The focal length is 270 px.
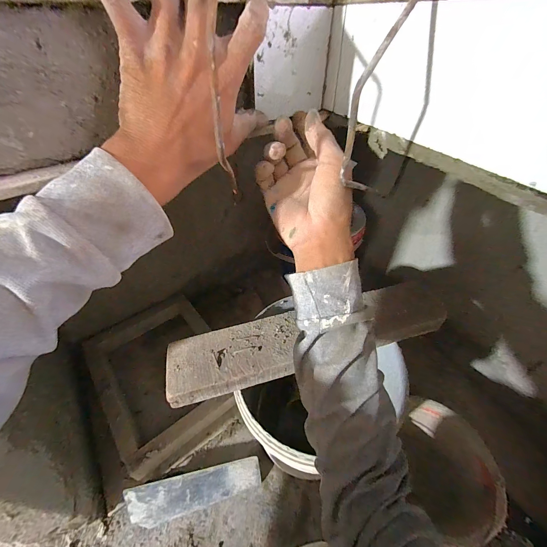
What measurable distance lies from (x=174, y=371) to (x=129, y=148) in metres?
0.34

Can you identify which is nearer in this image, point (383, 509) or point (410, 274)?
point (383, 509)

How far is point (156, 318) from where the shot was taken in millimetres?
986

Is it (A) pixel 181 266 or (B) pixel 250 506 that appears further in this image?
(A) pixel 181 266

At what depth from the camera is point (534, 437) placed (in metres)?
0.73

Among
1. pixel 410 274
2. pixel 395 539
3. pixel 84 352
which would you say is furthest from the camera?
pixel 410 274

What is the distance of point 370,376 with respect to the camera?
0.25 metres

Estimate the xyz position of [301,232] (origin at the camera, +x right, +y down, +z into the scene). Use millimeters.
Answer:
(24, -36, 240)

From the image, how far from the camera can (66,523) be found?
503mm

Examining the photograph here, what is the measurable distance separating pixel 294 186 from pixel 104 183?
0.545 ft

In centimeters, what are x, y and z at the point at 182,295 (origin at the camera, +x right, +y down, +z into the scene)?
(-34.7, 8.4, 103.7)

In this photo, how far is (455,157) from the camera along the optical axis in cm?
20.8

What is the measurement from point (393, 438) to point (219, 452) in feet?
2.05

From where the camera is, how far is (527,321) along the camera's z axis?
659 millimetres

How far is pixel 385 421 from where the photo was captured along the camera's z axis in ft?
0.82

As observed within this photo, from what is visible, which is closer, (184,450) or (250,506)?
(250,506)

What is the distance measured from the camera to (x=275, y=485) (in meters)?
0.66

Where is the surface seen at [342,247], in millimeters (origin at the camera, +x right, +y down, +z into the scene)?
(61, -23, 240)

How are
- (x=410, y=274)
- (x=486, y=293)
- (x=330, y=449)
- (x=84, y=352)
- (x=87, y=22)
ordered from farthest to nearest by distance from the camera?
(x=410, y=274)
(x=84, y=352)
(x=486, y=293)
(x=330, y=449)
(x=87, y=22)

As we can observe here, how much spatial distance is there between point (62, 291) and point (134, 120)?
122mm

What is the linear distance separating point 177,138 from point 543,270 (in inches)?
31.03

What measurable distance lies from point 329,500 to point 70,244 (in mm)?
304

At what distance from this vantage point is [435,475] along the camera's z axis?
26.82 inches
